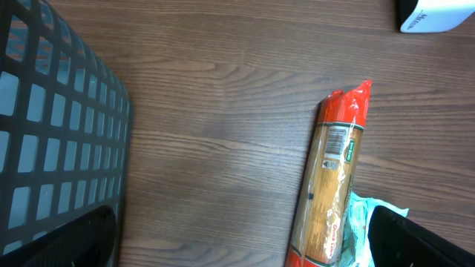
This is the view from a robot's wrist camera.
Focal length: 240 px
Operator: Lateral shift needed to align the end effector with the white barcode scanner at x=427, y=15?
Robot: Right by 28.1 centimetres.
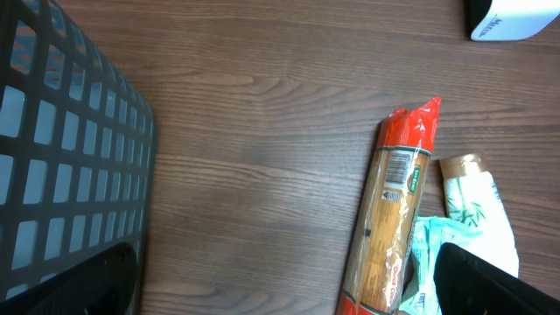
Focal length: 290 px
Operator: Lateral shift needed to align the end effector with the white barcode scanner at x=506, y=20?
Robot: Right by 28.4 centimetres.
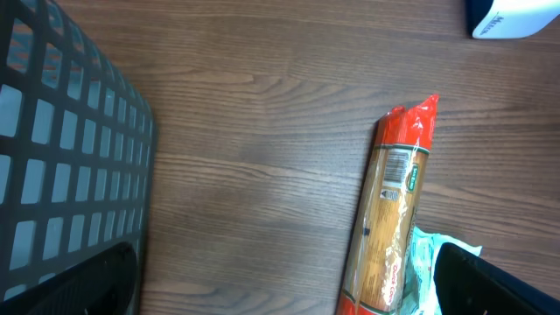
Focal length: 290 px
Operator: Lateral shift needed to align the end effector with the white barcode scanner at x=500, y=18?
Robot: Right by 27.7 centimetres.
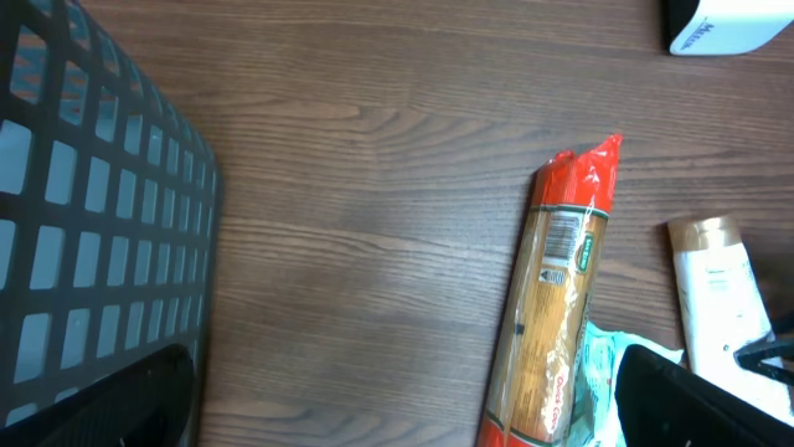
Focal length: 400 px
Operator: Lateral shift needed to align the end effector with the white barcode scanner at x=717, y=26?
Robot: Right by 28.2 centimetres.
